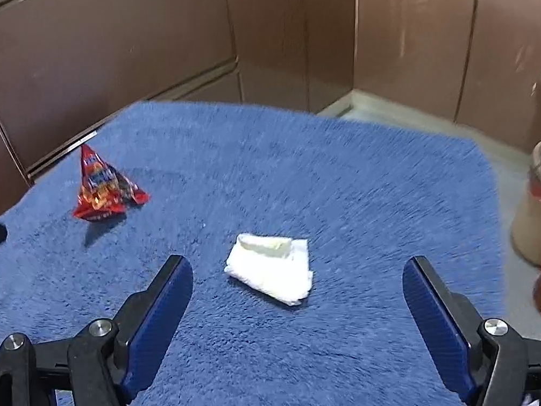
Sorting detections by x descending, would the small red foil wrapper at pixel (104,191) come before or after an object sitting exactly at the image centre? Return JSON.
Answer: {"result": "after"}
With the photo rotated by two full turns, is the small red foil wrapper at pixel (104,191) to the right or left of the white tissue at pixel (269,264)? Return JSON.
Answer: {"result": "left"}
